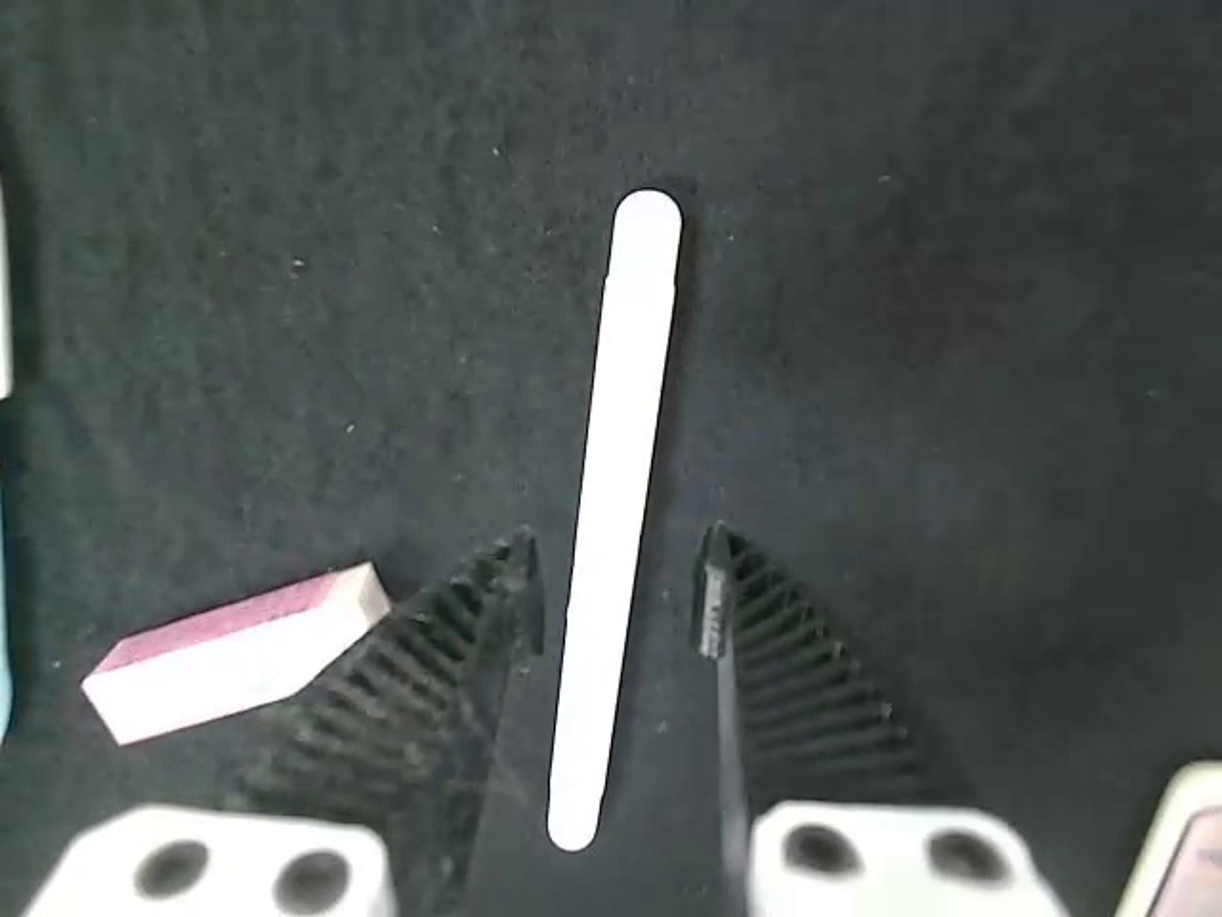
### the white stick at (615,518) how wide
Report lengths in centimetres. Number only.
1.3

### What is the distance between the white stick at (615,518) and the eraser at (239,652), measured point to point in centimetres? Number only.
7.8

